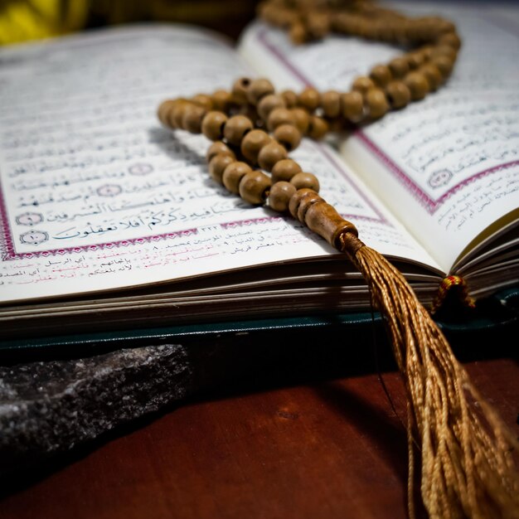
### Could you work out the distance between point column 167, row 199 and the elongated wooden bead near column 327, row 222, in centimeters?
The actual distance between point column 167, row 199 and the elongated wooden bead near column 327, row 222 is close to 6.5 centimeters.

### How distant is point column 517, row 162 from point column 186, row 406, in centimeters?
The distance from point column 186, row 406 to point column 517, row 162 is 14.5 centimeters.

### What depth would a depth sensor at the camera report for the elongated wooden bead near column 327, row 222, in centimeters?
The picture puts the elongated wooden bead near column 327, row 222 at a depth of 30.4 centimeters.

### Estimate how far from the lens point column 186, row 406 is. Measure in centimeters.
The distance between the lens and point column 186, row 406 is 30.8 centimeters.

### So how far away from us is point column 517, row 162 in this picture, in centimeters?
The estimated depth of point column 517, row 162 from the camera is 34.3 centimeters.

